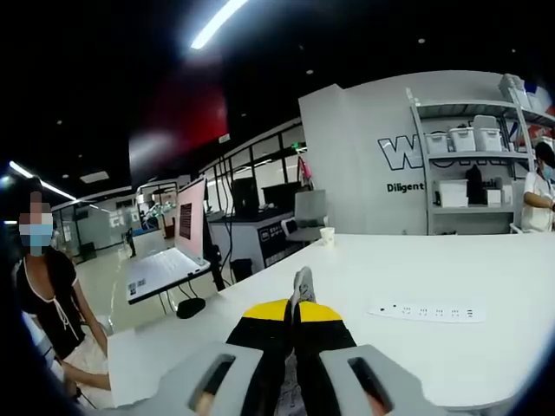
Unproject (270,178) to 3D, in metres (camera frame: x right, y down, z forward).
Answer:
(-0.383, -0.877, 4.178)

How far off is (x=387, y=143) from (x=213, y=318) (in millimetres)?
2610

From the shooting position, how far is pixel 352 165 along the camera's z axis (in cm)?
235.0

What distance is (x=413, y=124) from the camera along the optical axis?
176.5cm

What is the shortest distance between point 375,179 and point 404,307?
229.9 centimetres

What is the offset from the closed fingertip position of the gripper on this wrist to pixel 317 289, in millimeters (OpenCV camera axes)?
(80, 158, 372)

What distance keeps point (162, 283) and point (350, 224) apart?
98.56 inches

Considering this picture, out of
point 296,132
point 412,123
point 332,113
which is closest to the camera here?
point 412,123

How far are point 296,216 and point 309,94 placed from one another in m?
2.00

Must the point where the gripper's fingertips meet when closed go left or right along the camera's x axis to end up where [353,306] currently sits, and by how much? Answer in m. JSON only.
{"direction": "right", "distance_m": 0.151}

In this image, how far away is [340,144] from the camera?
240.5cm

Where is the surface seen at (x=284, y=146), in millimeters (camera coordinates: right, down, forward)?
(-39, -1533, 3764)

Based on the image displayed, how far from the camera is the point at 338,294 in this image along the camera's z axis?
17.92 inches

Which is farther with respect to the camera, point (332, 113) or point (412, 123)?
point (332, 113)

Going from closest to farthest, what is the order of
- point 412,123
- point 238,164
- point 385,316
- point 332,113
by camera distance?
point 385,316 < point 412,123 < point 332,113 < point 238,164

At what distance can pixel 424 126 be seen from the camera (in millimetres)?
1574

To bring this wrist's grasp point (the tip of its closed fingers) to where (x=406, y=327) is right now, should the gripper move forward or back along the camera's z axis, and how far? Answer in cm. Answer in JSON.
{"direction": "forward", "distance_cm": 13.2}

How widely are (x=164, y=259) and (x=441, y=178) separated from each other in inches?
106.29

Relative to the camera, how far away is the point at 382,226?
2.33m

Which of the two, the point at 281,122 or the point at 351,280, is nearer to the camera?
the point at 351,280

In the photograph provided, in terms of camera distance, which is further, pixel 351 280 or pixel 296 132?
pixel 296 132

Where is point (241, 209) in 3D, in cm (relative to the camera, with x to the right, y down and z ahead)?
(-69.7, -11.5, 277.3)

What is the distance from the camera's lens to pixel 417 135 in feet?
5.80

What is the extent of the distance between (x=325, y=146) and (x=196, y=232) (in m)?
2.48

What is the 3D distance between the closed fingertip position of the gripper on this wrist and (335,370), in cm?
8.3

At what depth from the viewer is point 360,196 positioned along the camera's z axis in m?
2.38

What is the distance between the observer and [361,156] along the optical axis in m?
2.33
